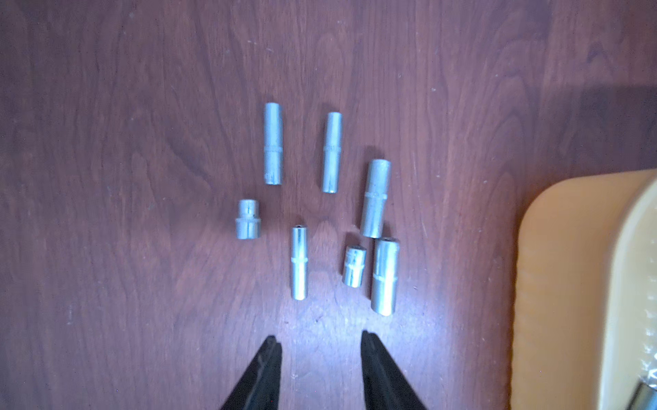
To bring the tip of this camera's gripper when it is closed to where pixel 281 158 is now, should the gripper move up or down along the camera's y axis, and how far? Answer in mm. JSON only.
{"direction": "up", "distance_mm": 80}

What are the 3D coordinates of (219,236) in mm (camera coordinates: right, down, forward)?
(-72, 19, 157)

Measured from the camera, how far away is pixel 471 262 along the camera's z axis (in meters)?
0.177

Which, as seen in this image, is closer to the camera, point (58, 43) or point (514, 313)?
point (58, 43)

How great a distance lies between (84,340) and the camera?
0.510 feet

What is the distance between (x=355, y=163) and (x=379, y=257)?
0.208ft

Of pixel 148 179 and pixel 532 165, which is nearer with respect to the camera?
pixel 148 179

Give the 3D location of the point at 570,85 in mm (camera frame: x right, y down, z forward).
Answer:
(183, -85, 171)

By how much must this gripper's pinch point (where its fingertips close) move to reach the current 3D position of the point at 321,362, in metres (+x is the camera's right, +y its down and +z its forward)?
(-0.003, 0.059, 0.078)

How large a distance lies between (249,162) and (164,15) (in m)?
0.096

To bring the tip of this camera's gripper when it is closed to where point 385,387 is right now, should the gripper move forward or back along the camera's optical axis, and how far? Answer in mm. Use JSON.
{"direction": "back", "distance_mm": 31}

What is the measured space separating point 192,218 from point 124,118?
71 mm

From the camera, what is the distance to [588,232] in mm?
120

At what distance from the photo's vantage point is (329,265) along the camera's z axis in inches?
6.57

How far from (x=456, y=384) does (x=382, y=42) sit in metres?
0.251

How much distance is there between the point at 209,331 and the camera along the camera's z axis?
0.534 ft

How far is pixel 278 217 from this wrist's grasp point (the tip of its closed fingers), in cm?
8.4

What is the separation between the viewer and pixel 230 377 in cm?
16.8

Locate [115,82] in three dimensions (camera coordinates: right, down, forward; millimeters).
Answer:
(-129, -72, 142)

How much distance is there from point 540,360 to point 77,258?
11.98 inches

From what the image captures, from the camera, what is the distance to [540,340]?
145 mm

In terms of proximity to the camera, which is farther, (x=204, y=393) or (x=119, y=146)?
(x=204, y=393)

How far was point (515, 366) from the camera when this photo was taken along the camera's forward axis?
6.80 inches

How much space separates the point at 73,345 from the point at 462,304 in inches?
11.04

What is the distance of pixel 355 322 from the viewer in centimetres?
17.3
